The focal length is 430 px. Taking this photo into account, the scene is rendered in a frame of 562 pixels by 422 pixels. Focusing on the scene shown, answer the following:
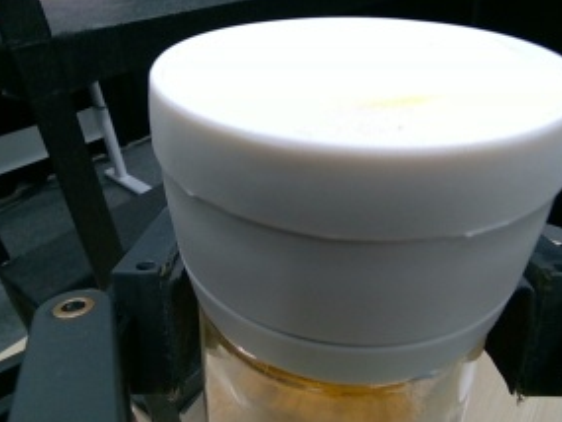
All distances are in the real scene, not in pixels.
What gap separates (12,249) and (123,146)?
89.6 centimetres

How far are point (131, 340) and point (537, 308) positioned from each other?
7.1cm

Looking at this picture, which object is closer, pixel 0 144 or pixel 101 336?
pixel 101 336

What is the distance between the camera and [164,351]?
7.7cm

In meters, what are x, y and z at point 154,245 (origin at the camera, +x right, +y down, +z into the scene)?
(-0.024, 0.006, 0.081)

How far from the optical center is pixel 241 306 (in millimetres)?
63

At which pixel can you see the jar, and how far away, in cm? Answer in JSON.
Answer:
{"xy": [367, 196], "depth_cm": 4.6}

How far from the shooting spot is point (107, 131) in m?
1.910

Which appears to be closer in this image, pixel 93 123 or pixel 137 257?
pixel 137 257

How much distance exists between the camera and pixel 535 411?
13.63 inches

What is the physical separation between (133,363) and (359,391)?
0.133 ft

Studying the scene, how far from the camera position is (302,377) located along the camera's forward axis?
0.066m

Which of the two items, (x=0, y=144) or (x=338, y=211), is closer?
(x=338, y=211)

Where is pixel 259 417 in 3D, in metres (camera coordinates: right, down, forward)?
(-0.004, 0.035, 0.074)

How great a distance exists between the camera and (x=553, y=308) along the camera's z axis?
71 mm

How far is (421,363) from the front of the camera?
0.064 meters

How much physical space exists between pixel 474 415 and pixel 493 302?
1.168ft

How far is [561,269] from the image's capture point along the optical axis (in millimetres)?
73
